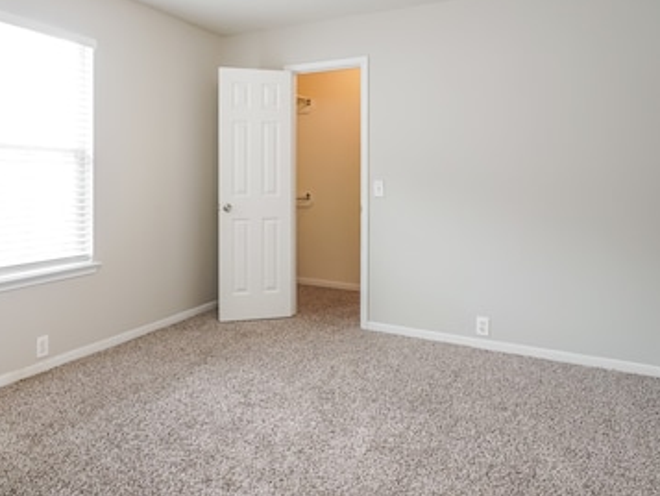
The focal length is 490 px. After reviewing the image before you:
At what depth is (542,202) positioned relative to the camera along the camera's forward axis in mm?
3575

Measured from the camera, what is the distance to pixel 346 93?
18.2ft

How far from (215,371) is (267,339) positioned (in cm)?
72

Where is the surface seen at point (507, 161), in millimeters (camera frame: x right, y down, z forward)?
(1210, -624, 3632)

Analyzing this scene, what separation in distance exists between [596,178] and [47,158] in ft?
11.6

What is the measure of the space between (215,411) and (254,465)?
536 mm

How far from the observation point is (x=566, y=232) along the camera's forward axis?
354 cm

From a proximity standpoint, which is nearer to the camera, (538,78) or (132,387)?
(132,387)

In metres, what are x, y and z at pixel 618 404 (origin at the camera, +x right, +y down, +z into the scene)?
(1.50, 0.82, 2.95)

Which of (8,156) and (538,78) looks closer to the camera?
(8,156)

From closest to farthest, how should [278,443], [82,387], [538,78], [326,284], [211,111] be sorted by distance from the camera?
1. [278,443]
2. [82,387]
3. [538,78]
4. [211,111]
5. [326,284]

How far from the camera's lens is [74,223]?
3104mm

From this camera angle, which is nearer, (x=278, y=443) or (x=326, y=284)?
(x=278, y=443)

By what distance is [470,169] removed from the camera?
374cm

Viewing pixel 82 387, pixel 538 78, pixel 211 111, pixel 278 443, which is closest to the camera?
pixel 278 443

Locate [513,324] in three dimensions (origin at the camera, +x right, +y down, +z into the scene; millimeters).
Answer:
(1245, 521, 3736)

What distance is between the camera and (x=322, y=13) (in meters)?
3.86

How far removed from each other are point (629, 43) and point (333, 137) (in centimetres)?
299

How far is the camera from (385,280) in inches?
161

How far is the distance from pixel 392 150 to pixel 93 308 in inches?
101

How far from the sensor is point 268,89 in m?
4.11

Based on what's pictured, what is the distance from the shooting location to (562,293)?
11.8 feet

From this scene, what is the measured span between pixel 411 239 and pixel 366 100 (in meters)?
1.17
